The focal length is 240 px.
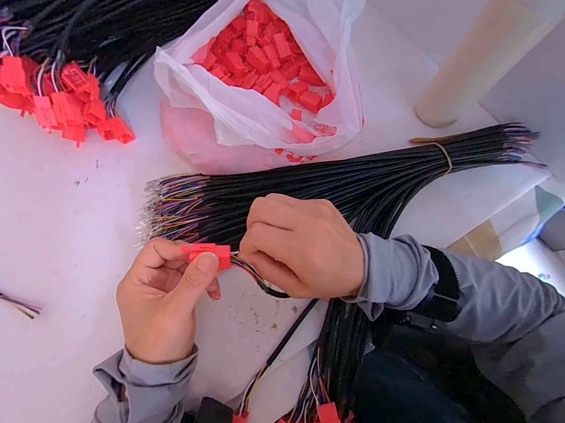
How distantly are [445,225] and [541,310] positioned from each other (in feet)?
0.383

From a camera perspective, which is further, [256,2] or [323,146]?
[256,2]

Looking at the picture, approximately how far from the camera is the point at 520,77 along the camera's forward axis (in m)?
0.395

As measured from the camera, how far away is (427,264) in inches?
8.42

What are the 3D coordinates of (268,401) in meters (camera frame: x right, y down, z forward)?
(-0.014, 0.189, 0.241)

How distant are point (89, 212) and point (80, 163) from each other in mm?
73

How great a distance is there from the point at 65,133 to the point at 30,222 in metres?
0.115

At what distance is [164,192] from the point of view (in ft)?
0.948

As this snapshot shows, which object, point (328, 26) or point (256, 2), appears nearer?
point (328, 26)

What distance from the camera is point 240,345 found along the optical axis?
248 millimetres

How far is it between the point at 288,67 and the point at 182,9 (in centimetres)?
19.0

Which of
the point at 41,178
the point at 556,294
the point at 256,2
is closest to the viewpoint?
the point at 556,294

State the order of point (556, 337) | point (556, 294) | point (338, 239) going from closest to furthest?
point (338, 239)
point (556, 337)
point (556, 294)

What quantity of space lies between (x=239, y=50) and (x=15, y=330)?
42.7 centimetres

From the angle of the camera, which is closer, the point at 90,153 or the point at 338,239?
the point at 338,239

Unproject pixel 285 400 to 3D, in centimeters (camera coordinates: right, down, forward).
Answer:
(0.3, 18.7, 24.1)

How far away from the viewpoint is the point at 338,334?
24.8 centimetres

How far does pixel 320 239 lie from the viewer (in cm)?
17.3

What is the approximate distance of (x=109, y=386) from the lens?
0.560 feet

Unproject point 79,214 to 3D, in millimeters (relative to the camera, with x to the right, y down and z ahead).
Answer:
(-244, 3, 292)

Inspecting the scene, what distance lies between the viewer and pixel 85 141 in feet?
1.059

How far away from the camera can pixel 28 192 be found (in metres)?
0.299

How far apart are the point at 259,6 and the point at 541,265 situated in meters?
1.507
